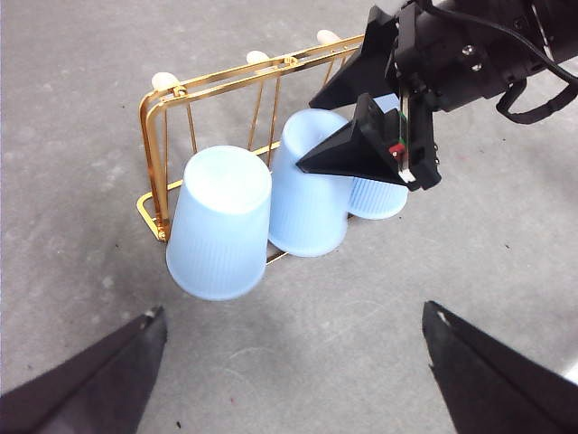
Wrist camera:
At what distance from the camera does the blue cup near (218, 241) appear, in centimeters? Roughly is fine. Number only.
27
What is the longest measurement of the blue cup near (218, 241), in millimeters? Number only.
118
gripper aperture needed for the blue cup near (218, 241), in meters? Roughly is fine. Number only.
0.06
